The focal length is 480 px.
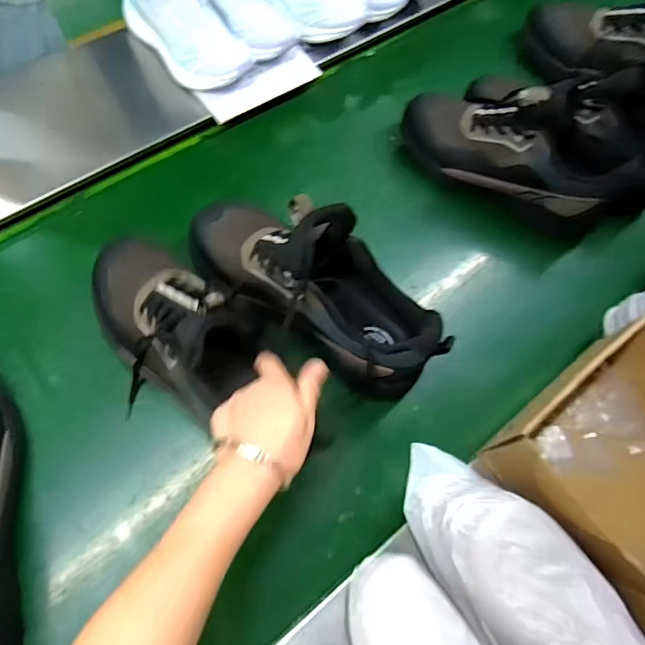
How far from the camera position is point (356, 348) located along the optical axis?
0.496 meters

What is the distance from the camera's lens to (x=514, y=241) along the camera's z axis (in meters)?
0.720

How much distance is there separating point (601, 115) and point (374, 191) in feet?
0.961

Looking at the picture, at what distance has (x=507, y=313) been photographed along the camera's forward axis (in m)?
0.745

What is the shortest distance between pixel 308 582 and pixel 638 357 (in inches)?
16.69

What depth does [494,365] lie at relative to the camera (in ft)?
2.472

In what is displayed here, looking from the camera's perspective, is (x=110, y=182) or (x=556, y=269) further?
(x=556, y=269)

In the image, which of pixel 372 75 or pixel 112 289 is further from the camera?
pixel 372 75

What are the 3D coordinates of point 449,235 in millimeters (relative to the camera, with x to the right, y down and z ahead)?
(181, -134, 737)

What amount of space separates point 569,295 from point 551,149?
220 millimetres

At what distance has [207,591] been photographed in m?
0.316

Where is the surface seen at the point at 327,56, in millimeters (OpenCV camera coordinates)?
(4, -420, 731)

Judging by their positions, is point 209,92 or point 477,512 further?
point 209,92

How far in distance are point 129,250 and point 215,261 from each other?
0.350 ft

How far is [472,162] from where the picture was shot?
2.224 feet

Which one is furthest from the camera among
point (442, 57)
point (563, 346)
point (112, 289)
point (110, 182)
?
point (442, 57)

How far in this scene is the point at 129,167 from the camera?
2.010 ft

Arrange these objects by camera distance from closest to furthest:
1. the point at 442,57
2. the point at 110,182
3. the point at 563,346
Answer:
1. the point at 110,182
2. the point at 563,346
3. the point at 442,57

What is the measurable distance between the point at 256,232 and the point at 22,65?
491mm

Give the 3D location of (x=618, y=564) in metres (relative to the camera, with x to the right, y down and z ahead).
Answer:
(0.240, 0.197, 0.451)

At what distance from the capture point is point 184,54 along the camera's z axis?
62.7 cm

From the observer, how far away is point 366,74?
810 mm

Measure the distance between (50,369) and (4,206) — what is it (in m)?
0.297
